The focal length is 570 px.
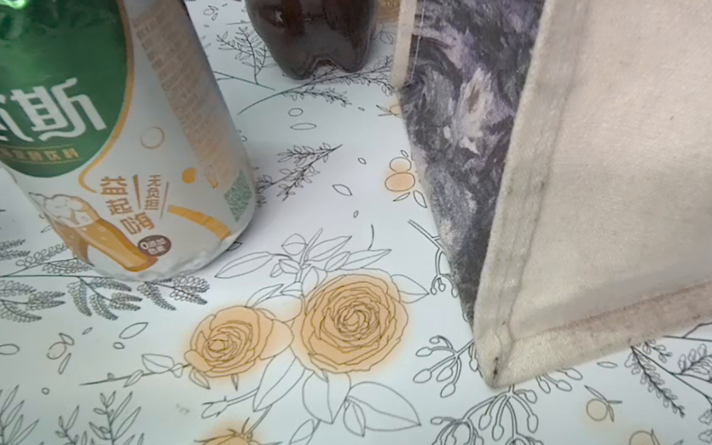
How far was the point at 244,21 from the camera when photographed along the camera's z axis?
349 millimetres

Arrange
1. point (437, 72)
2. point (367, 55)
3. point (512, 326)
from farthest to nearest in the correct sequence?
point (367, 55), point (437, 72), point (512, 326)

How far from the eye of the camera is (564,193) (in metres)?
0.139

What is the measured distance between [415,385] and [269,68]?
0.615 feet

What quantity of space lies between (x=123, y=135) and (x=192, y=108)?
0.021m

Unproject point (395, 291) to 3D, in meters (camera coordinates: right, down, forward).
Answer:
(0.017, 0.024, 0.216)

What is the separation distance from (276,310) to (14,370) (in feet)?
0.278

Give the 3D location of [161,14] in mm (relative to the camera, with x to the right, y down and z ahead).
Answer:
(-50, -54, 175)

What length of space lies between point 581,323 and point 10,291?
20.7cm

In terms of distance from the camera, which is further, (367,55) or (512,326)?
(367,55)

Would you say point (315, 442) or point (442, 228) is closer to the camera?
point (315, 442)

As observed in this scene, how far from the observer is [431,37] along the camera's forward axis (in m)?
0.241

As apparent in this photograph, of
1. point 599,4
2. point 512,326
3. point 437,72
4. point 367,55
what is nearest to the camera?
point 599,4

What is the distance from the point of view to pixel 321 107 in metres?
0.291

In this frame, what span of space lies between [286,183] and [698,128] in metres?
0.175

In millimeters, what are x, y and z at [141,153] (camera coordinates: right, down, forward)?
(-59, -19, 187)

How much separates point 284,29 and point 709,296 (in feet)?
0.692

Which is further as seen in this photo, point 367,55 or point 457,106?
point 367,55

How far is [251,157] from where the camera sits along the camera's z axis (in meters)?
0.275

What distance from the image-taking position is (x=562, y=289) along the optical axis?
16.0cm

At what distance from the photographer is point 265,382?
20.3 cm

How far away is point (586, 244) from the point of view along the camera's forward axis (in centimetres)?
14.8

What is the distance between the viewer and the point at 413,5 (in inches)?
9.72
